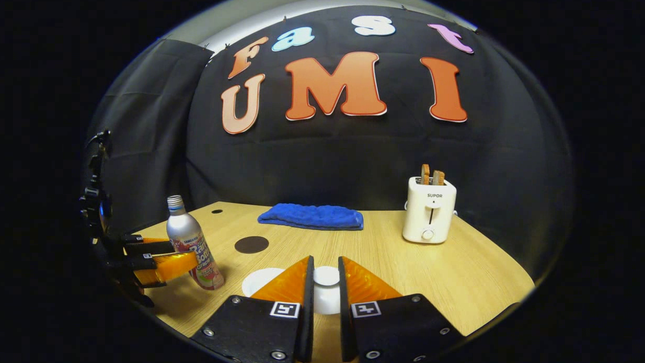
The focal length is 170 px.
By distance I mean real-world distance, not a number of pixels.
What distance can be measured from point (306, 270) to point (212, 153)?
984mm

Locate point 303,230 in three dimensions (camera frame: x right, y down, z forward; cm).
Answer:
(-5.9, 17.6, 50.3)

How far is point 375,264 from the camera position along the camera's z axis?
303 mm

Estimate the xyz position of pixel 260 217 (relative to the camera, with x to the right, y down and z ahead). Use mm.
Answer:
(-232, 153, 581)

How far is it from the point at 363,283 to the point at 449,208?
1.063 ft

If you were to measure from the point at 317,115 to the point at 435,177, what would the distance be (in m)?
0.47

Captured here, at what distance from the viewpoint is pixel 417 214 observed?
34.1cm

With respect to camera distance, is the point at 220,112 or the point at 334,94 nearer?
the point at 334,94

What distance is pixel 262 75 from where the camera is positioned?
2.023 ft

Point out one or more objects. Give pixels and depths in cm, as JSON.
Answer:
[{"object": "dark round coaster", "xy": [251, 245], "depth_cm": 40.6}, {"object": "blue towel", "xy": [312, 216], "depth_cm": 55.2}, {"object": "white lid", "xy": [326, 294], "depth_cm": 9.4}, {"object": "white toaster", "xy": [428, 210], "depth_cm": 31.8}]

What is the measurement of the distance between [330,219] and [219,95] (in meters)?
0.99

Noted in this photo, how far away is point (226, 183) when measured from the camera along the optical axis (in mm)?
823

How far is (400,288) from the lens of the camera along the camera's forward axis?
0.692 feet

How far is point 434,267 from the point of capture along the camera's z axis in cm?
24.1

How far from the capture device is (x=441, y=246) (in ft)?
1.01

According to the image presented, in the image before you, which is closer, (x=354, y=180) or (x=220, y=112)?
(x=354, y=180)

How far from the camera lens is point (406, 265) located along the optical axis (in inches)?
10.77

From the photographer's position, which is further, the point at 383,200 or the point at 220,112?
the point at 220,112
